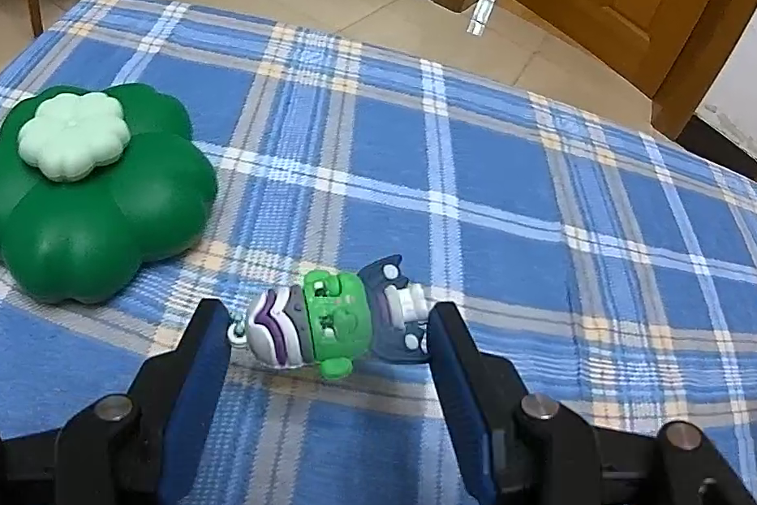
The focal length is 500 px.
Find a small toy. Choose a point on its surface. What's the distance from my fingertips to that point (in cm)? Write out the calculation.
Where the fingertips would meet: at (334, 314), depth ≈ 13.1 cm
Small toy: at (329, 319), depth ≈ 11.3 cm
Ahead = object depth - fingertip depth = 11.3 - 13.1 = -1.8 cm
Right of the fingertips ≈ -0.1 cm
Down from the fingertips ≈ -0.3 cm
Distance = √(ahead² + right² + down²) = √((-1.8)² + (-0.1)² + (-0.3)²) = 1.8 cm
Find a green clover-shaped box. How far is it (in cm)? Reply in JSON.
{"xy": [80, 238], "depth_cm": 13.5}
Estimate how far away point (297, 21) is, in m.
1.404
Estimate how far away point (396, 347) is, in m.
0.117
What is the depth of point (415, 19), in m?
1.549
